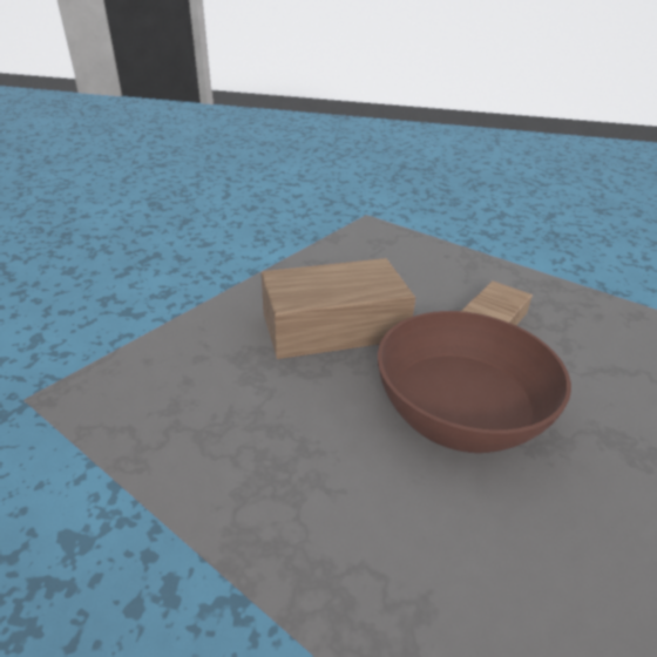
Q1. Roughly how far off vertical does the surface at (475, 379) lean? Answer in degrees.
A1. 90

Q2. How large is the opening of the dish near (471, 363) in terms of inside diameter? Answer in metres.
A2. 0.098

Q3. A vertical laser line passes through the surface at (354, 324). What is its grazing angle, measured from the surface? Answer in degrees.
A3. 0

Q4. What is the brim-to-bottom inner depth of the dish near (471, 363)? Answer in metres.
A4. 0.026

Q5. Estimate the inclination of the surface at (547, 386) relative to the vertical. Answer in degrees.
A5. 25

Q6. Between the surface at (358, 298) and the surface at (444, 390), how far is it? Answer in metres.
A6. 0.075

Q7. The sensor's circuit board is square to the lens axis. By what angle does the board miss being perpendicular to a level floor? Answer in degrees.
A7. 36

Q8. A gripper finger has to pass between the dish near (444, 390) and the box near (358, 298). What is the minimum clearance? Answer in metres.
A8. 0.011

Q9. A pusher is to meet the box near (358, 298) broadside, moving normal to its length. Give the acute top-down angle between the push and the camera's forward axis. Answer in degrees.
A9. 15

